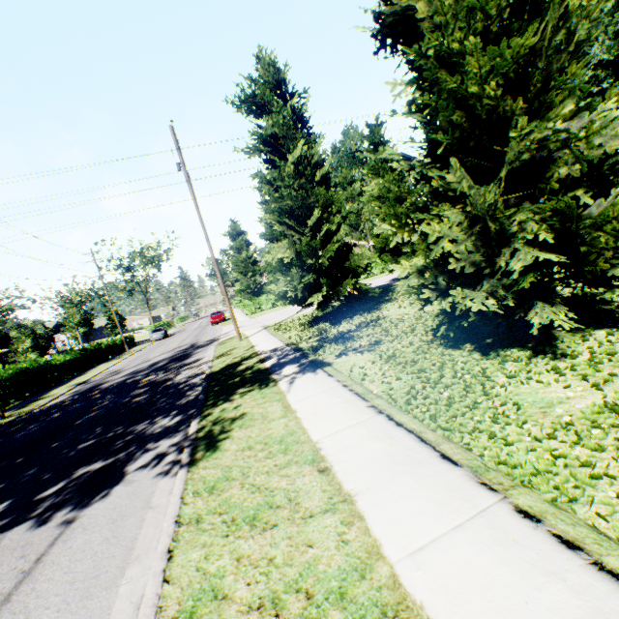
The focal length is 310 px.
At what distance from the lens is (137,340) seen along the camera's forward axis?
55.1 meters

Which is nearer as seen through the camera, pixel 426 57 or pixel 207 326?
pixel 426 57

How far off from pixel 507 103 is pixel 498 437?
4600 mm

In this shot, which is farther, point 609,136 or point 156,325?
point 156,325

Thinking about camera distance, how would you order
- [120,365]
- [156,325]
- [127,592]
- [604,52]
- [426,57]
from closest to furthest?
1. [127,592]
2. [426,57]
3. [120,365]
4. [604,52]
5. [156,325]

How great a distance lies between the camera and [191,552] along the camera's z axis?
3186mm

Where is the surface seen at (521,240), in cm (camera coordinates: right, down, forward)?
(324, -106, 473)

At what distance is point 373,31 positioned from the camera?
5590 millimetres

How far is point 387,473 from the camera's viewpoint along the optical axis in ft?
11.5

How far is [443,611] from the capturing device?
6.73 ft

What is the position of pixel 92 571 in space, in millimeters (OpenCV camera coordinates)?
(-2458, 2962, 3504)

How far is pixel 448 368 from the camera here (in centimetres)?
574

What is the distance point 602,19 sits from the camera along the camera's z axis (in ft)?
111

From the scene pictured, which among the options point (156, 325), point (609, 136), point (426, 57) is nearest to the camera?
point (609, 136)

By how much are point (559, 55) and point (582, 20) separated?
438 millimetres

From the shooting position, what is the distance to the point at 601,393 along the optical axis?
3.89 meters

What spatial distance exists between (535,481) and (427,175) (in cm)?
512

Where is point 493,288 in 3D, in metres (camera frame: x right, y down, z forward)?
(2.78, -0.31, 4.67)

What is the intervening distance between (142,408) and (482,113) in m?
11.2

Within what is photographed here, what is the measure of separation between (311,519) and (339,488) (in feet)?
1.54

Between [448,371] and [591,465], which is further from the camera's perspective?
[448,371]

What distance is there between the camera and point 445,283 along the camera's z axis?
19.3 feet

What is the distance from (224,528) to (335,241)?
11565 millimetres
